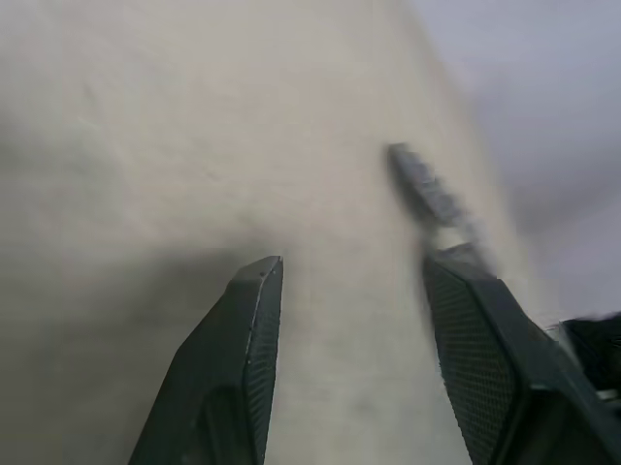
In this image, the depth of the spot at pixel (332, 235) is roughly 6in.
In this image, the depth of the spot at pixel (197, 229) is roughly 4in.
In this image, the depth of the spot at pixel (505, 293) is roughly 3in.
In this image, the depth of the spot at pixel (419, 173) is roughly 9in.
